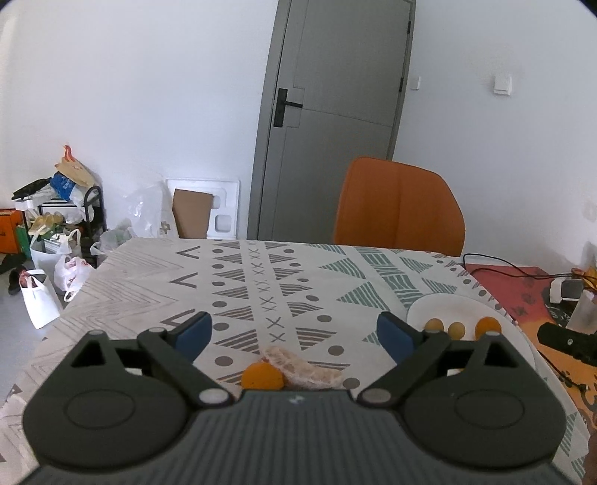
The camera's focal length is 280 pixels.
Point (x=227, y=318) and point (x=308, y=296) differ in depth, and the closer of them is point (x=227, y=318).
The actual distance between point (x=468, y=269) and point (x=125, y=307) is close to 66.1 centimetres.
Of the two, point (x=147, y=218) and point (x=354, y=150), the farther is point (x=354, y=150).
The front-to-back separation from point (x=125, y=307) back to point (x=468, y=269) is 25.2 centimetres.
